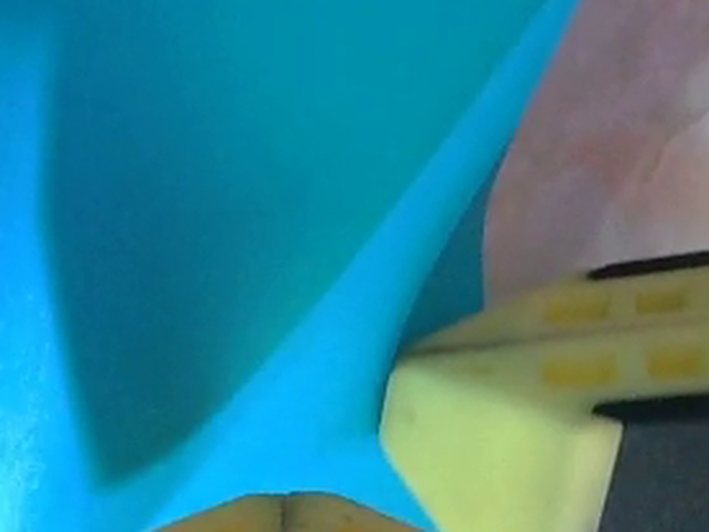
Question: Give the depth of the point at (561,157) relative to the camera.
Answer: About 175 mm

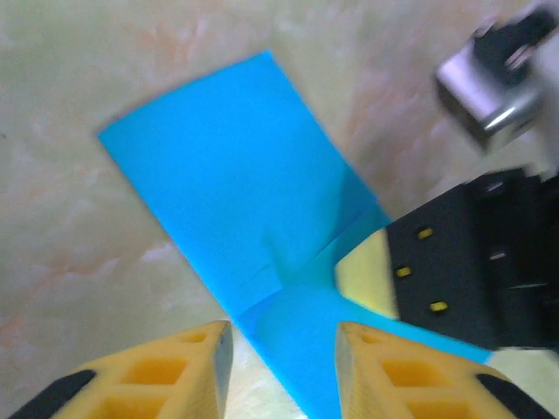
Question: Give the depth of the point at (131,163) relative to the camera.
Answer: About 152 mm

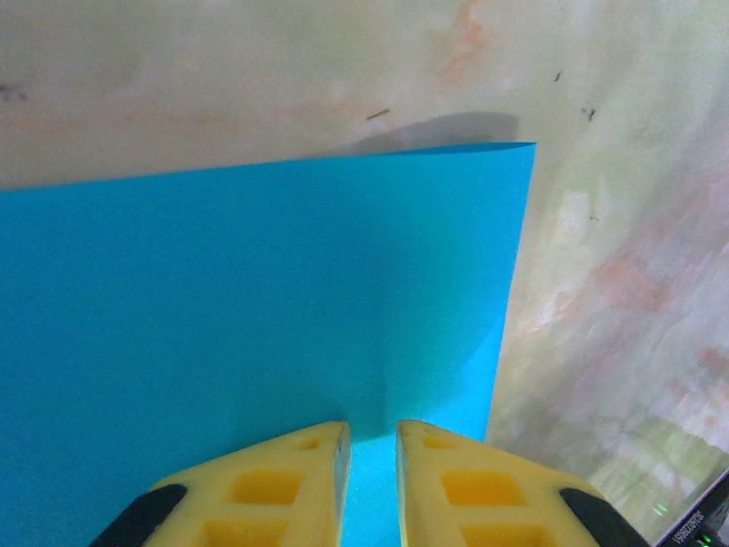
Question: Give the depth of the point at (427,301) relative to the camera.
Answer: About 89 mm

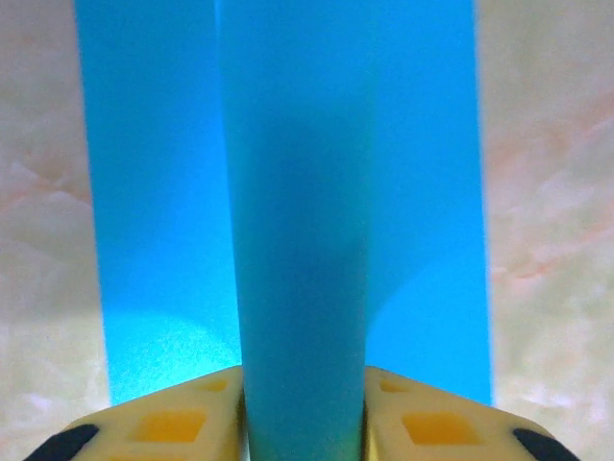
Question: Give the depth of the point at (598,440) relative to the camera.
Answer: About 162 mm

